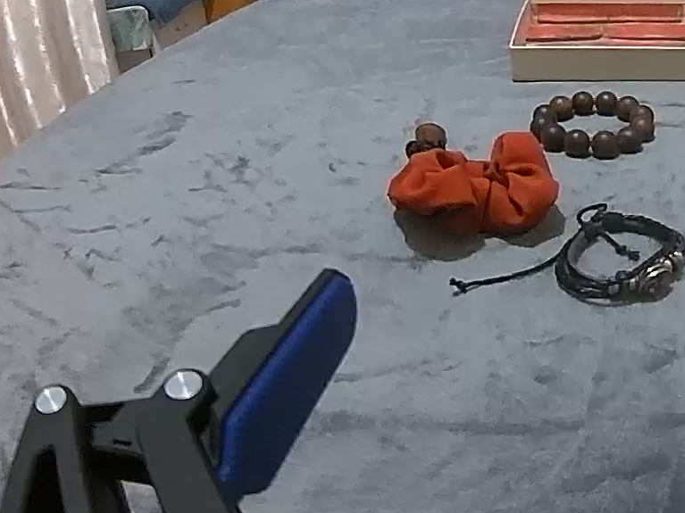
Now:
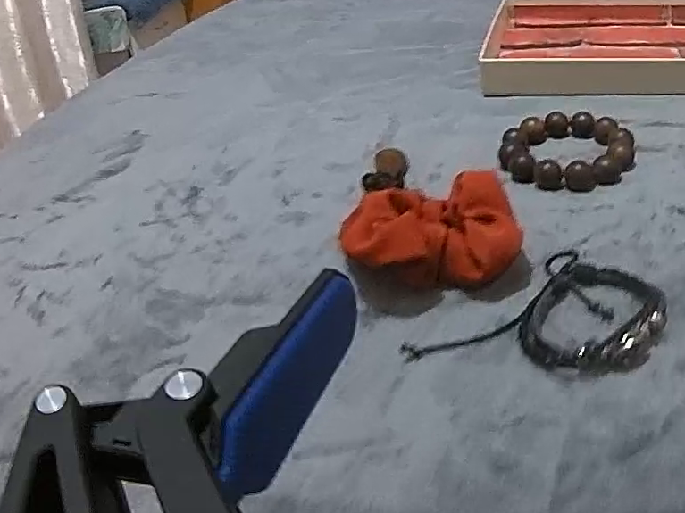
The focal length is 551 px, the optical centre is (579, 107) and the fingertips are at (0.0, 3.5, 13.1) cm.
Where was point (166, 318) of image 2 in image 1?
[221, 268]
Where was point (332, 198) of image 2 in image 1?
[377, 165]
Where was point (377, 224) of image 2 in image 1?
[429, 174]
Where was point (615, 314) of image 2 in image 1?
[640, 254]
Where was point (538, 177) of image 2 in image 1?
[568, 146]
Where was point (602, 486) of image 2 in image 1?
[634, 392]
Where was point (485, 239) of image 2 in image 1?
[526, 188]
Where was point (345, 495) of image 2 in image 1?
[399, 408]
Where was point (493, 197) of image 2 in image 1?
[532, 155]
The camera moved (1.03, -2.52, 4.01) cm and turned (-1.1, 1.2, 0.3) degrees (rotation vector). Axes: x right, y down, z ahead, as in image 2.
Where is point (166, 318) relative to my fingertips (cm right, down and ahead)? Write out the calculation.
Match in image 1: (221, 268)
Lens distortion: too large to triangulate
Depth by eye ≈ 22.4 cm
Right of the camera ≈ -22.9 cm
Down from the camera ≈ 11.7 cm
Offset = (right, down, depth) - fingertips = (-22.9, 11.7, 22.4) - (0.0, 3.5, 13.1) = (-22.9, 8.2, 9.3) cm
Between the fingers? no
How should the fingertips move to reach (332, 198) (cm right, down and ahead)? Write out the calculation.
Match in image 1: (377, 165)
Lens distortion: too large to triangulate
Depth by eye ≈ 34.1 cm
Right of the camera ≈ -16.6 cm
Down from the camera ≈ 6.1 cm
Offset = (right, down, depth) - fingertips = (-16.6, 6.1, 34.1) - (0.0, 3.5, 13.1) = (-16.6, 2.6, 21.0) cm
Between the fingers? no
